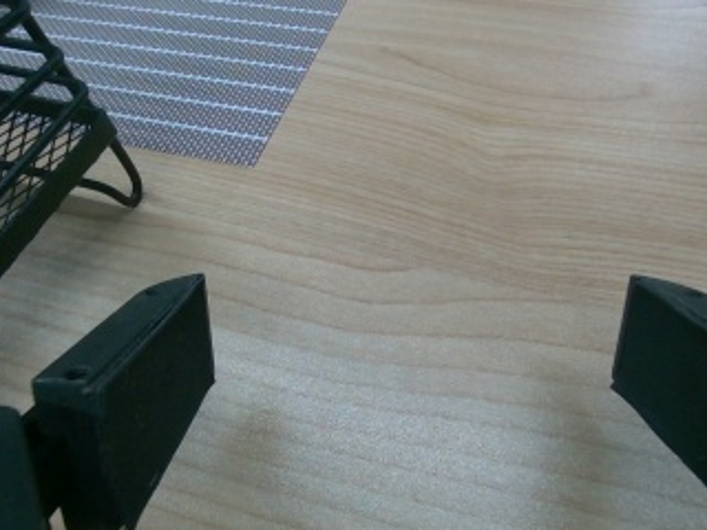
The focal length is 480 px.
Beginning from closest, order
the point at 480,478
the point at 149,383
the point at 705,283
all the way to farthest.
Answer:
the point at 149,383 < the point at 480,478 < the point at 705,283

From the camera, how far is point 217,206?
0.484 ft

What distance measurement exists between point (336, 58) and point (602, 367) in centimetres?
14.1

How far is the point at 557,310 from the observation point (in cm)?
12.2

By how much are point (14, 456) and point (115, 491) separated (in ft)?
0.046

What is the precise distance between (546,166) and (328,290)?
0.259ft

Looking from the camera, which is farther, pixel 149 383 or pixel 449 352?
pixel 449 352

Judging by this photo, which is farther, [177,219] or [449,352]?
[177,219]

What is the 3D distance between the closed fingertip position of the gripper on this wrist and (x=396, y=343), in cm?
1.6

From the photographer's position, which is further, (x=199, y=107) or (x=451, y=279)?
(x=199, y=107)

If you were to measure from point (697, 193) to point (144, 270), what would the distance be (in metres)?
0.163

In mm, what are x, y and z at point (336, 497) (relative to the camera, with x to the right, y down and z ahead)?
(-3, 50, 103)

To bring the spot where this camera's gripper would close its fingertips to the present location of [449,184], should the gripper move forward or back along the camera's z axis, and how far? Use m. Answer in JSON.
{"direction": "forward", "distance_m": 0.034}

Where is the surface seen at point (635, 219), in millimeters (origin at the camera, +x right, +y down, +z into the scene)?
(81, -13, 135)

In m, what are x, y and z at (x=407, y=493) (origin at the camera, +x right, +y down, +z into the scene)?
(0.012, 0.049, 0.102)

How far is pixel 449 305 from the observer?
0.410 feet

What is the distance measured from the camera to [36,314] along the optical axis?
132mm

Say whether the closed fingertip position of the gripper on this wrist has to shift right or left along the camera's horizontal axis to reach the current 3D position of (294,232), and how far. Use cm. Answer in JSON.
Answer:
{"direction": "left", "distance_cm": 3.0}

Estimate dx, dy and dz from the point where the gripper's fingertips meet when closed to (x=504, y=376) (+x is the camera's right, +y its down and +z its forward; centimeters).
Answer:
(2.4, 2.0, 0.2)

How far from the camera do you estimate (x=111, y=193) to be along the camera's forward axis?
0.458ft

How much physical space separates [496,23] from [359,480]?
0.577 feet

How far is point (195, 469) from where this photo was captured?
0.355 feet

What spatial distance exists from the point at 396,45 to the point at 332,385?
0.135 meters

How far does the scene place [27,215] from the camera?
0.106 meters

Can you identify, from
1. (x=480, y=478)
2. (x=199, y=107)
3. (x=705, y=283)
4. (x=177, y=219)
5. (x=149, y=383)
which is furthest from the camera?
(x=199, y=107)

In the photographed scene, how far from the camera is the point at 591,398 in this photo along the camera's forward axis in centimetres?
11.0

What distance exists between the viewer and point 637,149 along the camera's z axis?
0.490 feet
